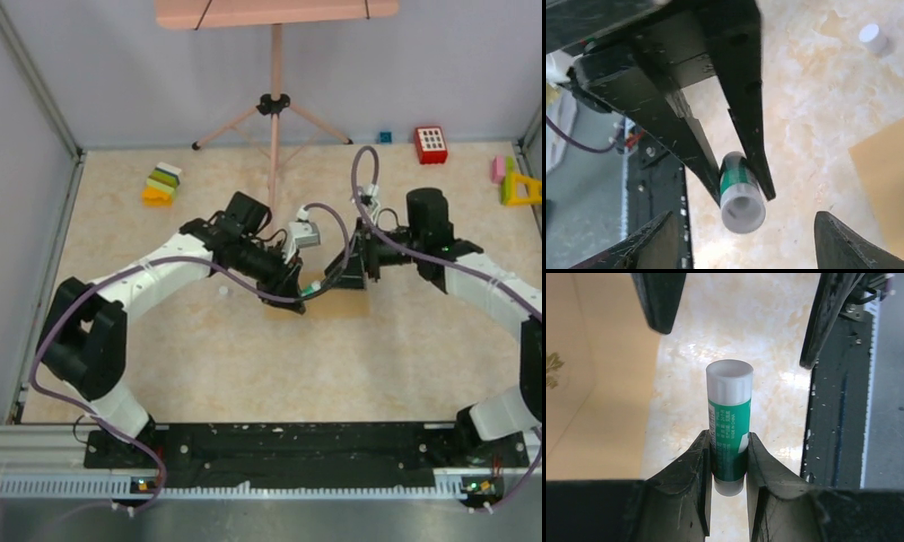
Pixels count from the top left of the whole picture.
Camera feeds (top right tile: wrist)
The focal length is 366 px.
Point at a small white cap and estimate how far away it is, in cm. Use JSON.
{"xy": [873, 39], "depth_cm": 33.1}
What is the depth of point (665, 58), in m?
0.155
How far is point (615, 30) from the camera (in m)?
0.121
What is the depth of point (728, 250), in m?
0.385
